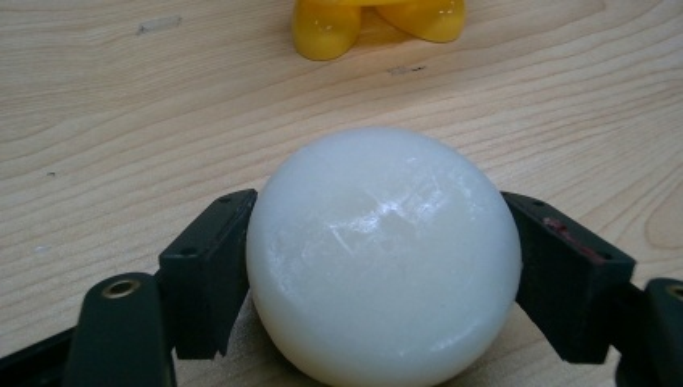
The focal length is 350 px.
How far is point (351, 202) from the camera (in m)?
0.078
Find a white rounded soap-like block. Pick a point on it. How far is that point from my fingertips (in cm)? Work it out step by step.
Where the fingertips would meet: pixel (371, 217), depth ≈ 11.4 cm
White rounded soap-like block: pixel (385, 262), depth ≈ 7.3 cm
Forward = object depth - fingertip depth = 7.3 - 11.4 = -4.1 cm
Right of the fingertips ≈ 0.0 cm
Down from the fingertips ≈ 0.7 cm
Total distance = sqrt(forward^2 + right^2 + down^2) = sqrt((-4.1)^2 + 0.0^2 + 0.7^2) = 4.2 cm
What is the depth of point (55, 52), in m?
0.162
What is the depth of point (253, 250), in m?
0.078
